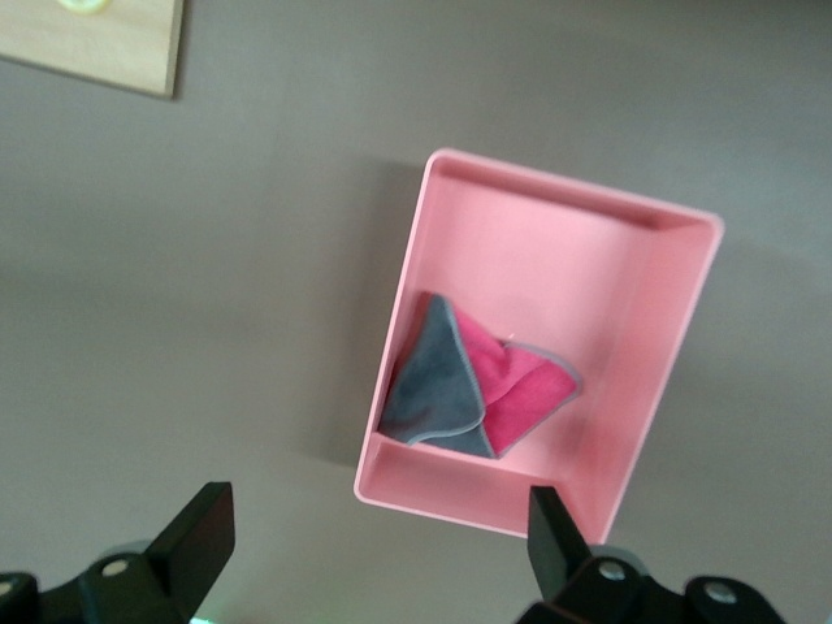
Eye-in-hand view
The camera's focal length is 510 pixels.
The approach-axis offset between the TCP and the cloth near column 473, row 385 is three hundred fifty-one millimetres.
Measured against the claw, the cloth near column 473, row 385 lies right.
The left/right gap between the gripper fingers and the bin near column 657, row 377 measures two hundred twenty millimetres right.
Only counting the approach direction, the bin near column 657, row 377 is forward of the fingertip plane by two hundred sixty-eight millimetres.
